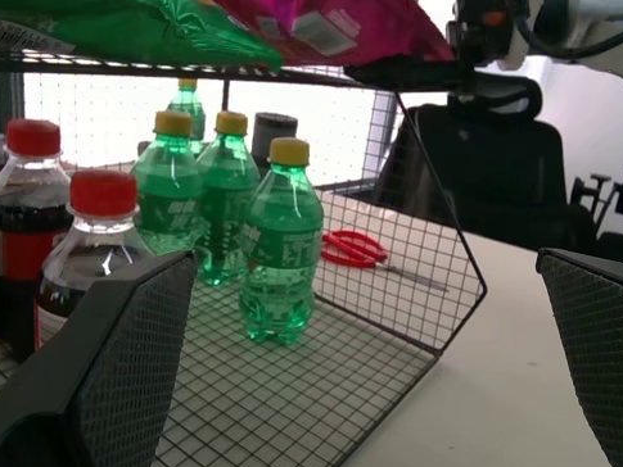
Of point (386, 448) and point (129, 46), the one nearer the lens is point (129, 46).
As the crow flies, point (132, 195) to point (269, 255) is 0.14 m.
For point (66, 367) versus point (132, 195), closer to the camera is point (66, 367).
